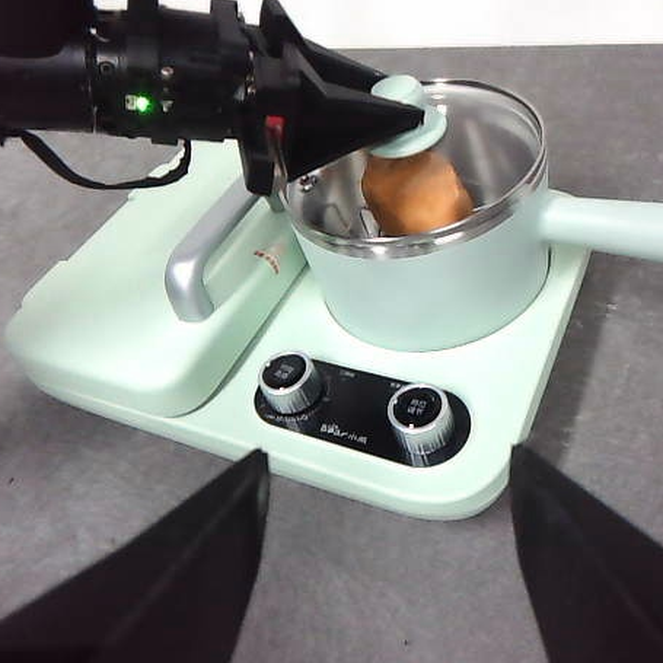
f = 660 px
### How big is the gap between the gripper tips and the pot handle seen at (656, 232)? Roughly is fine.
27 centimeters

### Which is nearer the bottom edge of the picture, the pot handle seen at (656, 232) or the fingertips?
the fingertips

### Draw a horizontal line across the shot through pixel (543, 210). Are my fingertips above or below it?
below

